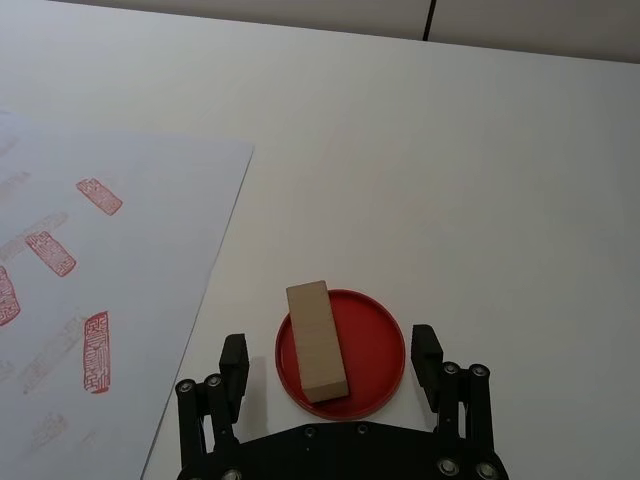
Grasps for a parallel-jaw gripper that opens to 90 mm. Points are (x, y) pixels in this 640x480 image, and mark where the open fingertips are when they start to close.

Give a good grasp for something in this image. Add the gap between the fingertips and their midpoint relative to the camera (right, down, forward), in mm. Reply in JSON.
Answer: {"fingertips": [[272, 359], [356, 343]], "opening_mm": 41, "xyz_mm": [-2, 54, 192]}

